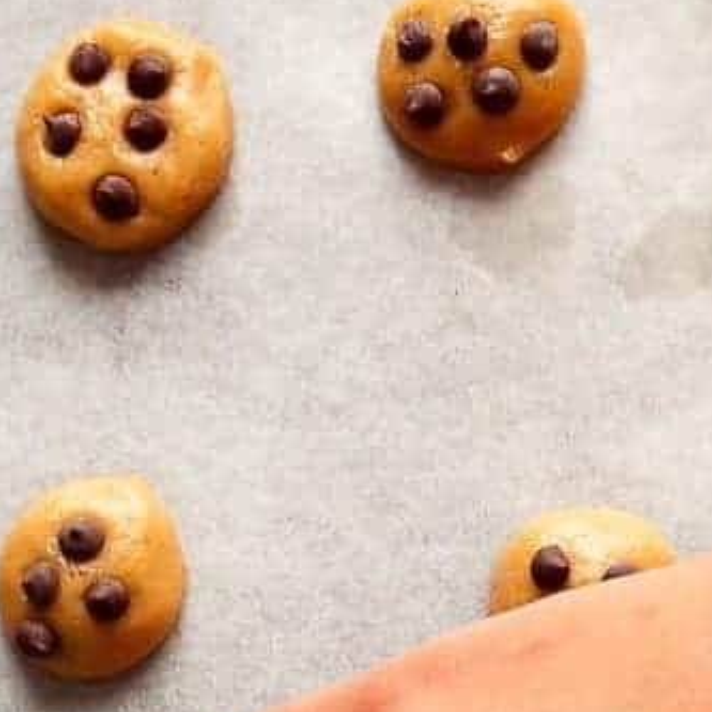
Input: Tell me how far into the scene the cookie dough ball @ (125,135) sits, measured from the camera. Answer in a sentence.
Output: Seen from the camera, the cookie dough ball @ (125,135) lies at a depth of 48.7 centimetres.
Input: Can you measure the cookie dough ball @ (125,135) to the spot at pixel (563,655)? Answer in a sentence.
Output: The cookie dough ball @ (125,135) and the spot at pixel (563,655) are 12.8 centimetres apart.
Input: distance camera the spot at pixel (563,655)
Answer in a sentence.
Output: The distance between the camera and the spot at pixel (563,655) comes out to 40.4 centimetres.
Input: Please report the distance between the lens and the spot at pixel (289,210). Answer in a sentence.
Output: The spot at pixel (289,210) lies at roughly 49.2 centimetres from the camera.
